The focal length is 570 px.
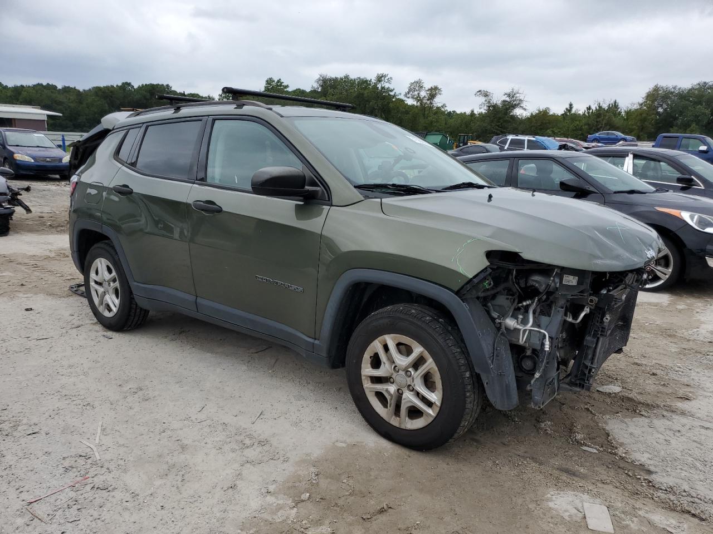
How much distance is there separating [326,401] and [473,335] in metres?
1.35

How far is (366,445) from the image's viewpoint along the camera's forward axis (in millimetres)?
3172

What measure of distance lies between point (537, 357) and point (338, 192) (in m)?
1.41

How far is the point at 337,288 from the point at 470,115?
184 feet

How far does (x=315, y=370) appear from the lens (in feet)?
13.8

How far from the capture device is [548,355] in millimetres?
2805

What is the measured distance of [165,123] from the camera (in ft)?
14.5

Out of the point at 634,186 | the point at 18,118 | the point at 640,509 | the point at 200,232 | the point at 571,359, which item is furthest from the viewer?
the point at 18,118

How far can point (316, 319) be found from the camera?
3352 mm

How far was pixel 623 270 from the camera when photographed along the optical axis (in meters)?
2.78

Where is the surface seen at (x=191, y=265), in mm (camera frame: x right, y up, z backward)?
(-1156, 14, -4008)

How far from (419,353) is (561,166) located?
5.20 metres

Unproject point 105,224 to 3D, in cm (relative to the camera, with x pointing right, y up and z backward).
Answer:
(-204, 35, -465)

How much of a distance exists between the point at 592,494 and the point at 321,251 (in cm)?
186

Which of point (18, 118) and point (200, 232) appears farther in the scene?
point (18, 118)

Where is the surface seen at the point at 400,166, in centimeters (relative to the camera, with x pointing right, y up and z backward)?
(29, 65, -372)

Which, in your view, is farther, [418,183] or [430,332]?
[418,183]

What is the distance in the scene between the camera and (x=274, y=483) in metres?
2.82

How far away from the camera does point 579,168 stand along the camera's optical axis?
7.30m

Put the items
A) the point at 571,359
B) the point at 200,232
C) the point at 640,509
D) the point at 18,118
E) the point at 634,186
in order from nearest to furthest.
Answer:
the point at 640,509, the point at 571,359, the point at 200,232, the point at 634,186, the point at 18,118

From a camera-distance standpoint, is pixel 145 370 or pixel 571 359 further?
pixel 145 370

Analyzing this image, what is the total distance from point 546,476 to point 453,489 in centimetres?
52

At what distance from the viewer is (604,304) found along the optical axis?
2955mm
